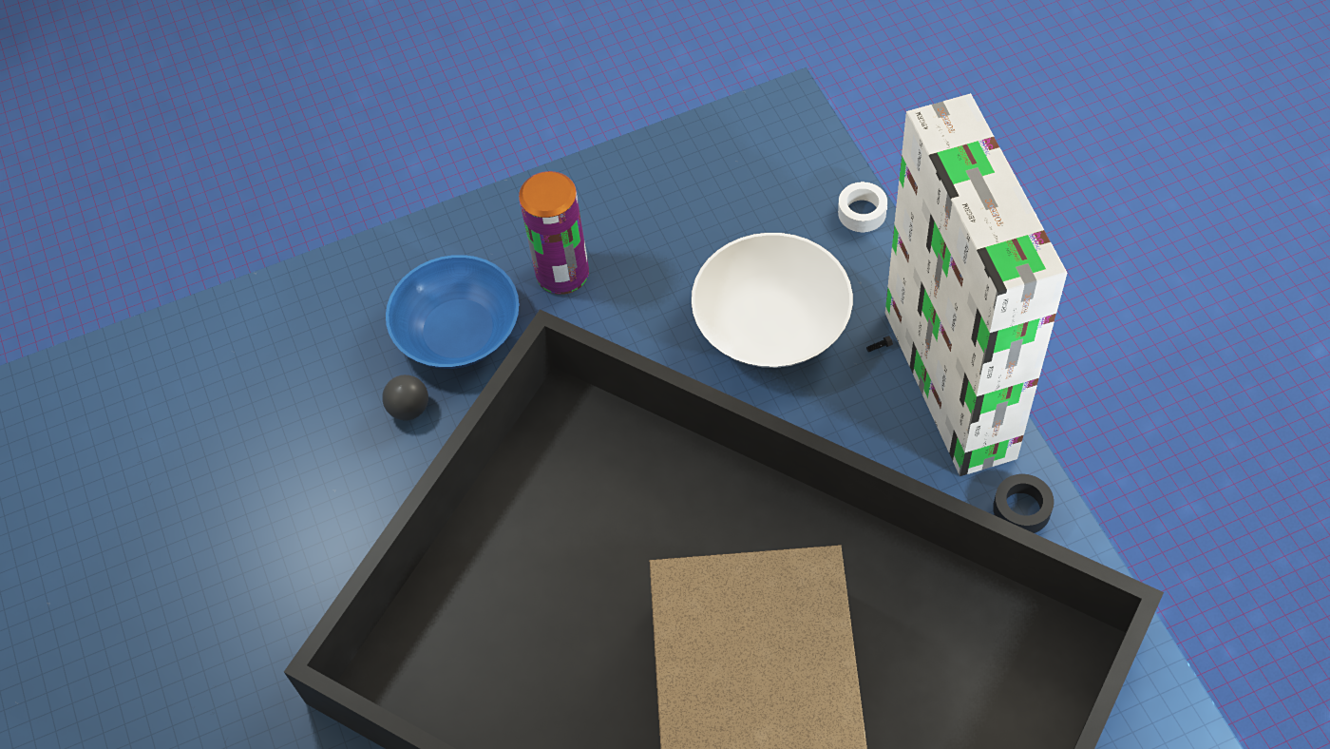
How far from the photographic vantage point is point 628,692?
1.394 m

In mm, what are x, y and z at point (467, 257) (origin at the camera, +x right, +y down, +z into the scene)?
(-192, -114, 1598)

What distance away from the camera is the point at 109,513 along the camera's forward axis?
59.65 inches

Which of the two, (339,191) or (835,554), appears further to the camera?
(339,191)

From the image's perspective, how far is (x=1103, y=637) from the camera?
1.396 metres

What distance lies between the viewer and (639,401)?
1530 mm

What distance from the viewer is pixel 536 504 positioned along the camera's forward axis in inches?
58.75

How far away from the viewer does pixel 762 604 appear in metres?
1.333

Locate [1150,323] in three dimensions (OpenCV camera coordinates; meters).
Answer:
(0.762, -0.080, 2.578)

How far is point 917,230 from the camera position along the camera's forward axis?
4.575 feet

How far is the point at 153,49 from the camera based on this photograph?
300.0cm

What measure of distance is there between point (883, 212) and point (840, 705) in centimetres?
54.3

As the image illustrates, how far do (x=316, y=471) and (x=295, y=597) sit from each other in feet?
0.413

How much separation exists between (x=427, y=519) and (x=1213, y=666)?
51.66 inches

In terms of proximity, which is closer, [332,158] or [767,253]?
[767,253]

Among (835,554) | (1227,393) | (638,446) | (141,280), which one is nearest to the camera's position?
(835,554)

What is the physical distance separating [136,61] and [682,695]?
2.117 m

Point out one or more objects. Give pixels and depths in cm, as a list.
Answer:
- ball [405, 397]: 151.6 cm
- bowl [771, 299]: 159.2 cm
